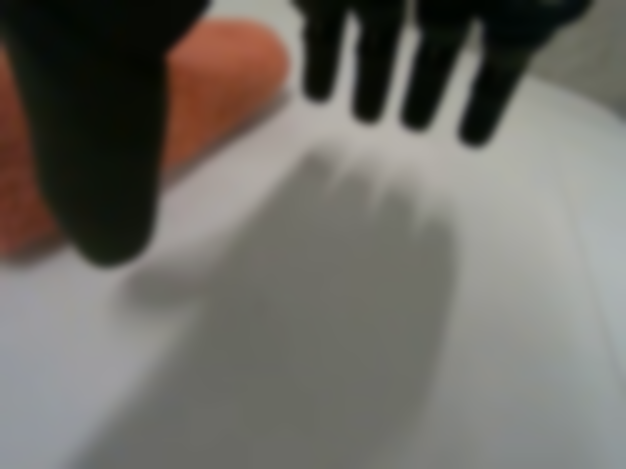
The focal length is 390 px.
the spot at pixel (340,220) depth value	7.1 inches.
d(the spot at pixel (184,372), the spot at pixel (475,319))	4.5 inches.
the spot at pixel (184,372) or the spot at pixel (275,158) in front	The spot at pixel (184,372).
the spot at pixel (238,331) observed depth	5.0 inches.
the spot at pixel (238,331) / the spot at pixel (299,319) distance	0.9 inches.
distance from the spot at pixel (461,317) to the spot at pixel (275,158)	4.6 inches.
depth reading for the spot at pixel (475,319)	6.2 inches.
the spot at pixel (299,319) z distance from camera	5.4 inches.
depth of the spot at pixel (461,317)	6.2 inches.
